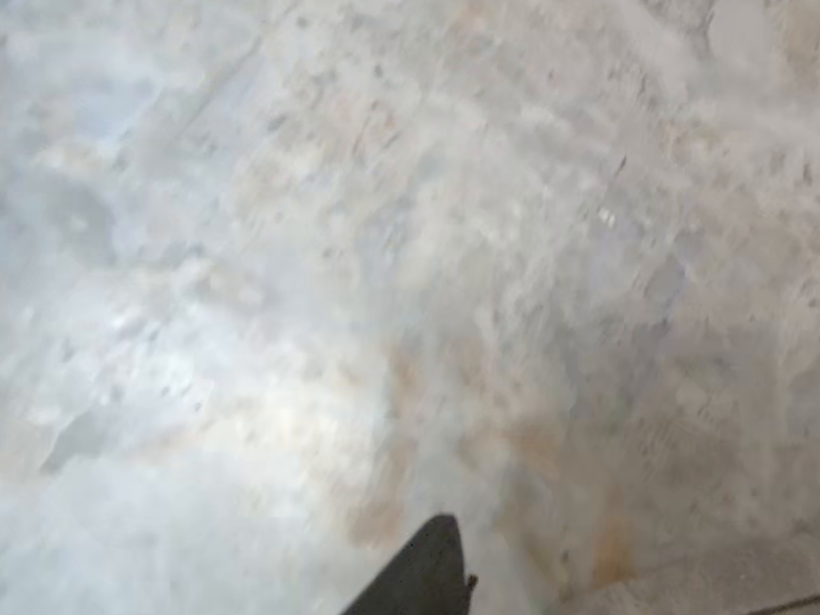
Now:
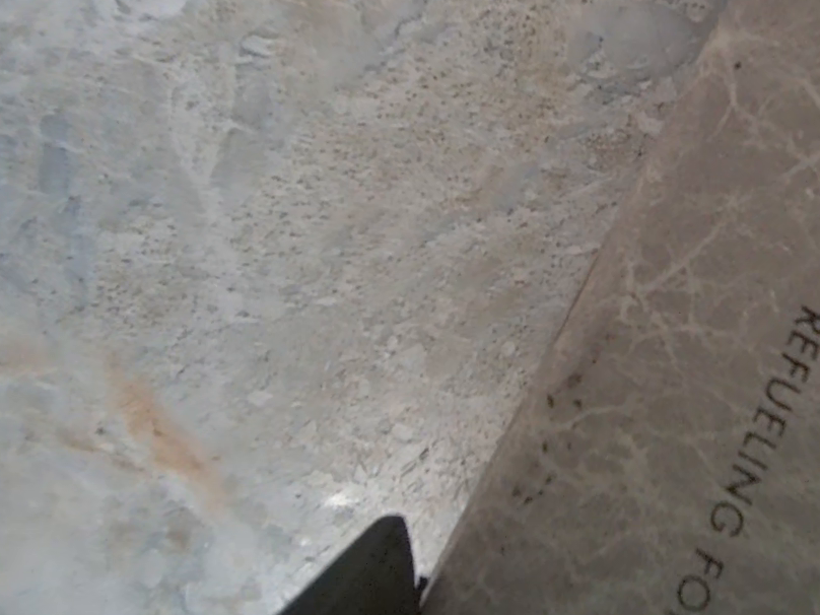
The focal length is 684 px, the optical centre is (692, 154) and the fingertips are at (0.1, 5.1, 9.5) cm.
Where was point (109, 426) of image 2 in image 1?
[574, 557]
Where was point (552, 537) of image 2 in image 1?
out of view
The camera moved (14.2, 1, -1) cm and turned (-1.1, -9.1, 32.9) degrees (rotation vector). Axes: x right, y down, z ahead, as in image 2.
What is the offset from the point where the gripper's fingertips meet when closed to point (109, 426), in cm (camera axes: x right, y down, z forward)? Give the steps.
Match in image 1: (574, 557)
Lens distortion: small
Corrected for the turn = (574, 557) rotated by (1.1, 9.1, -32.9) degrees = (912, 514)
Shift in x = 912 - 109 = 803 px
Pixels from centre = 912 - 692 = 220 px
Depth = (focal length * move right - pixels from centre * move ahead) / shift = (684 * 14.2 - 220 * (-1)) / 803 = (9712.8 - (-220)) / 803 = 9932.8 / 803 = 12.4 cm
Right of the camera ≈ -10.6 cm
Down from the camera ≈ 4.6 cm
From the fingertips = (right, down, depth) - fingertips = (-10.6, 4.6, 12.4) - (0.1, 5.1, 9.5) = (-10.7, -0.5, 2.9) cm
Would closing now pinch that exact spot? no
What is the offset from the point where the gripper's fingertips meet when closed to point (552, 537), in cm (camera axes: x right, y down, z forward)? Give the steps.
Match in image 1: out of view, so can't triangulate
Depth ≈ 8.8 cm
Right of the camera ≈ -1.8 cm
Down from the camera ≈ 4.6 cm
From the fingertips = (right, down, depth) - fingertips = (-1.8, 4.6, 8.8) - (0.1, 5.1, 9.5) = (-1.9, -0.5, -0.7) cm
Would closing now pinch that exact spot? yes
